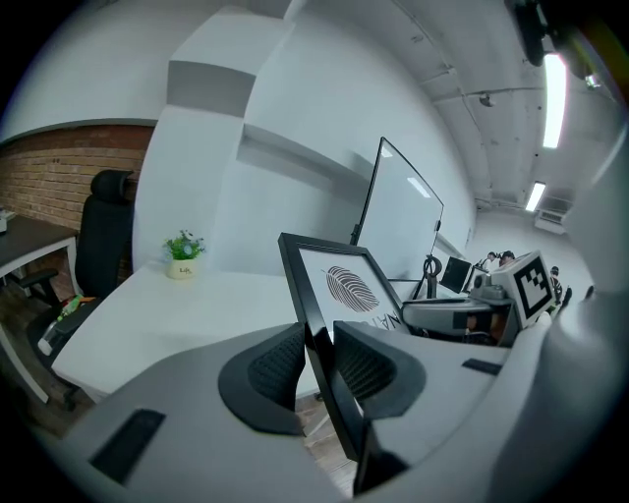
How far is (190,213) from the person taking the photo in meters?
0.526

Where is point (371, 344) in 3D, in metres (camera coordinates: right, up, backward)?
(0.030, -0.050, -0.070)

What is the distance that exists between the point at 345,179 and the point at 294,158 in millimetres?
409

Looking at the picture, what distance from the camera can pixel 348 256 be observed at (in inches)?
7.41

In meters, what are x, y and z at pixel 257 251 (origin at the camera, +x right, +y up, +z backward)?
(-0.368, 0.002, -0.891)

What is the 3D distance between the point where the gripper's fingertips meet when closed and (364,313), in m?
0.053

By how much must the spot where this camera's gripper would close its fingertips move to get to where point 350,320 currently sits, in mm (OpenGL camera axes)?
(24, -12, -21)

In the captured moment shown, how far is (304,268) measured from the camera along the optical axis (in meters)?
0.140

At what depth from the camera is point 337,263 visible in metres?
0.166

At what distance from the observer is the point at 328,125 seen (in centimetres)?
72.0

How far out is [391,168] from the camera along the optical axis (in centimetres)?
83.0

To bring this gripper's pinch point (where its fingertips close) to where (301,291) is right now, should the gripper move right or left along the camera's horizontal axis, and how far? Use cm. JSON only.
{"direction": "left", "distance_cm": 2.1}

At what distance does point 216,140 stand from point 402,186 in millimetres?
1137

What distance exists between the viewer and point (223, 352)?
61 millimetres

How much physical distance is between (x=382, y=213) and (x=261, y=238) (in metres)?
0.777

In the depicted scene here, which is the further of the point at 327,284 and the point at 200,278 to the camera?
the point at 200,278

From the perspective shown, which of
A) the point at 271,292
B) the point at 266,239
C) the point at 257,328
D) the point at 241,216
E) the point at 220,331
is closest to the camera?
the point at 220,331

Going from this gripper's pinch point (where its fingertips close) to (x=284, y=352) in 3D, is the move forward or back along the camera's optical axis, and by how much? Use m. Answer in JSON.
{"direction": "back", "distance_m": 0.030}

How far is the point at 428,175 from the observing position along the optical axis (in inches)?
52.16

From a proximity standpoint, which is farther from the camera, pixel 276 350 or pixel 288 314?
pixel 288 314

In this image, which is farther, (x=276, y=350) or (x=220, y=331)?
(x=220, y=331)

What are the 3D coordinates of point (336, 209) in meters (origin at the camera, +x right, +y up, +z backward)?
(0.147, 0.310, -1.073)

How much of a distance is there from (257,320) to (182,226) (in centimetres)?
53.5

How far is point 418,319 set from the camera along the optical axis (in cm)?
14.5

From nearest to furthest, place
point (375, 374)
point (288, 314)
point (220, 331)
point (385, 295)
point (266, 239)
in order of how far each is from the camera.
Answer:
point (375, 374), point (385, 295), point (220, 331), point (288, 314), point (266, 239)

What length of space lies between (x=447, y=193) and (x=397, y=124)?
4.775 ft

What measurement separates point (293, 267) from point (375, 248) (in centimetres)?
90.4
